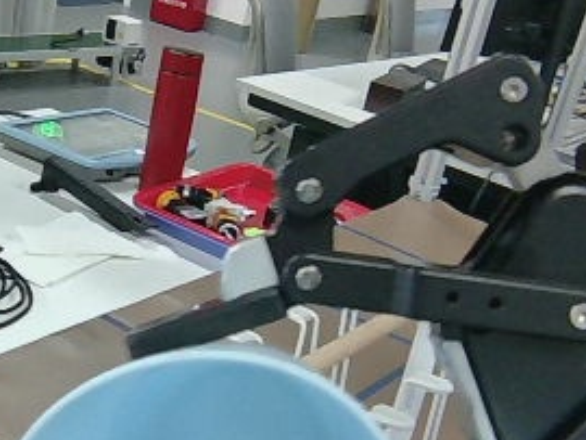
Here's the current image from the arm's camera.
Question: Distance of the spot at (302, 298) from the lens? Reply in plain English.
Answer: It's roughly 26.2 cm from the lens.

Question: Please tell me the depth of the spot at (131, 438) as seen from the camera. Reply in plain English.
Answer: About 26.1 cm from the camera.

Question: Give me the range from the camera to the spot at (296, 94). Reply in plain English.
Answer: Estimated at 235.7 cm.

